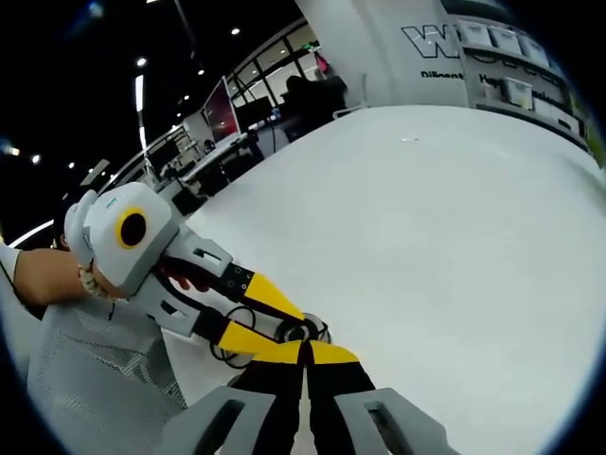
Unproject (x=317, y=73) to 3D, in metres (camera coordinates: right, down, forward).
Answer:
(0.139, -1.996, 1.768)

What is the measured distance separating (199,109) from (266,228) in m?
4.722

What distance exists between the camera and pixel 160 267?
0.140 metres

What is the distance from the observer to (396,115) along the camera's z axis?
1.841ft

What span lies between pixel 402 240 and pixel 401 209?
0.165 feet

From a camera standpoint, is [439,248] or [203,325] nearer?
[203,325]

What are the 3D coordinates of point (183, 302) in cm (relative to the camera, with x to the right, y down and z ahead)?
(-9.0, 4.5, 12.3)

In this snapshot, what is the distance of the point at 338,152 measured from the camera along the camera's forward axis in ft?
1.411

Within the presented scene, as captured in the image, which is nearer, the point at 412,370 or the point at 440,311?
the point at 412,370

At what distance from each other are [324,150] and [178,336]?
19.54 inches

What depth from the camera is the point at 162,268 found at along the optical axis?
0.145 m

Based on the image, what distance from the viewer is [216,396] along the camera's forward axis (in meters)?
0.047

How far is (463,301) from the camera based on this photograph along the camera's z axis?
0.117 meters

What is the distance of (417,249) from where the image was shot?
17.1 cm

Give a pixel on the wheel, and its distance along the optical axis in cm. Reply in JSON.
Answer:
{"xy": [301, 330], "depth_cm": 13.7}

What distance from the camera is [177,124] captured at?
10.385 feet

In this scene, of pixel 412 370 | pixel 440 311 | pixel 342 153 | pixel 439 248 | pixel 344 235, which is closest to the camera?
pixel 412 370

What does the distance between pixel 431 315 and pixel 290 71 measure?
11.419ft
